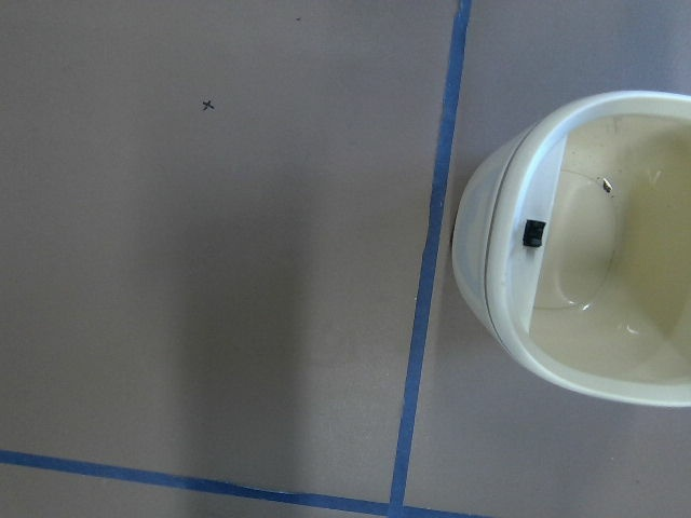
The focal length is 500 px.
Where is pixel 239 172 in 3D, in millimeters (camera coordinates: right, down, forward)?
(-77, -61, 355)

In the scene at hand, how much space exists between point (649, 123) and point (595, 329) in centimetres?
15.5

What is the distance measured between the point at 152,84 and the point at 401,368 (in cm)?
26.9

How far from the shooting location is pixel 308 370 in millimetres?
366

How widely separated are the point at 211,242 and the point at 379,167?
132mm

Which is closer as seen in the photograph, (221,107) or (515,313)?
(515,313)

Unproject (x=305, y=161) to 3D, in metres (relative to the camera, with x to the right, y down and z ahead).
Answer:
(-0.030, -0.068, 0.352)

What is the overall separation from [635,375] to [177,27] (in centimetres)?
35.5

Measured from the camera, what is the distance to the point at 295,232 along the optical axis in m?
0.357

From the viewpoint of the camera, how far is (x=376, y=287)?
35.9 centimetres

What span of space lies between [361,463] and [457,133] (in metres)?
0.250

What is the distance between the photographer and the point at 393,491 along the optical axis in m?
0.372

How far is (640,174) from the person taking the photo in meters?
0.318

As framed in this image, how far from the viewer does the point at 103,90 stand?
353 mm

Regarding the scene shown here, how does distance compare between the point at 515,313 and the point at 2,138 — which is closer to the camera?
the point at 515,313

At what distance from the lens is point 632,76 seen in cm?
33.9

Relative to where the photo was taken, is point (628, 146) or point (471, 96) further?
point (471, 96)

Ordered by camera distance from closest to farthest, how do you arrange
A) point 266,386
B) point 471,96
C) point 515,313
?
point 515,313 < point 471,96 < point 266,386

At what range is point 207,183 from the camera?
356 millimetres

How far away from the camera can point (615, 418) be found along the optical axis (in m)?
0.360

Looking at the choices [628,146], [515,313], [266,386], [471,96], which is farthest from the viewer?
[266,386]

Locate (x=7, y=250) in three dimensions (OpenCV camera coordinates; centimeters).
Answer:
(-25.0, -0.5, 36.6)

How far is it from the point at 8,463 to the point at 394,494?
0.973 feet
